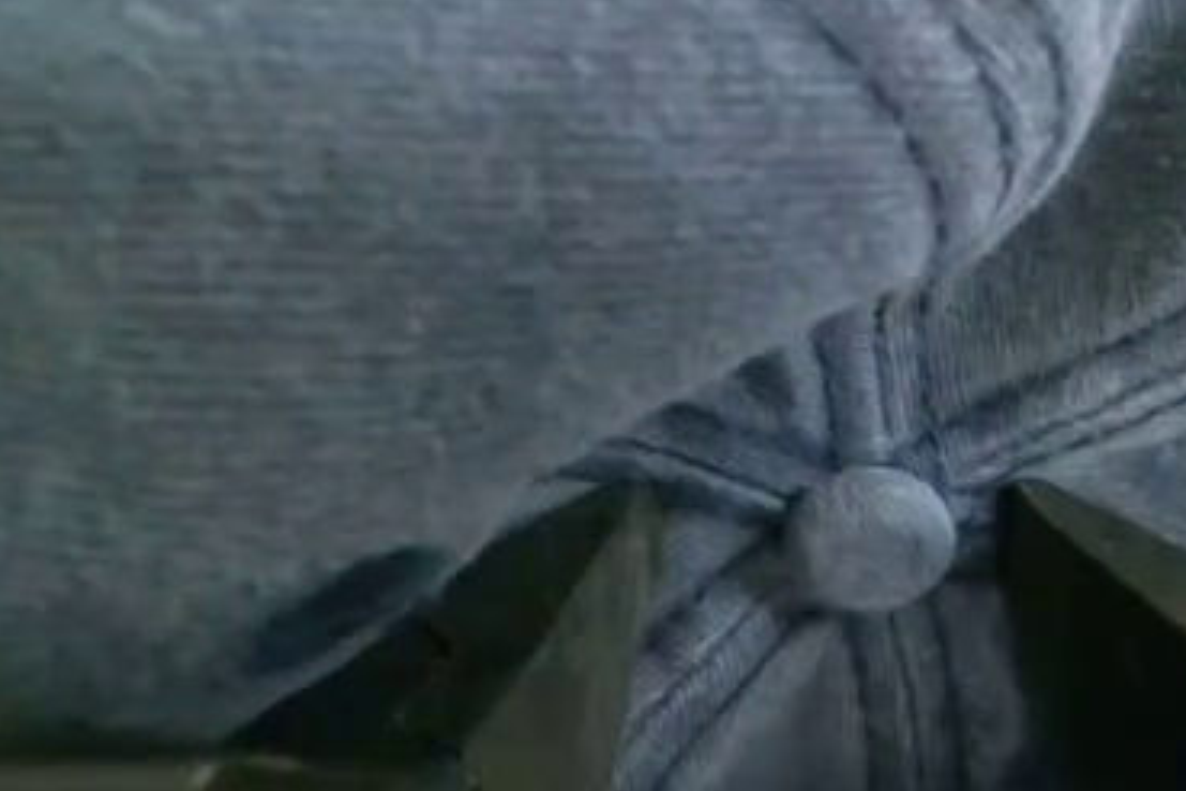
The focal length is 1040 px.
Estimate the top button near (869, 535)'s real width, not how big it looks in the image. Tell me briefly. -> The width of the top button near (869, 535) is 17 mm.
Give me the depth of the top button near (869, 535). Tell me briefly. -> The z-distance from the camera to the top button near (869, 535) is 100 mm.
The bunched crown cloth near (747, 583) is how far from the camera? Tell me briefly. -> Along the camera's viewing axis, the bunched crown cloth near (747, 583) is 103 mm out.
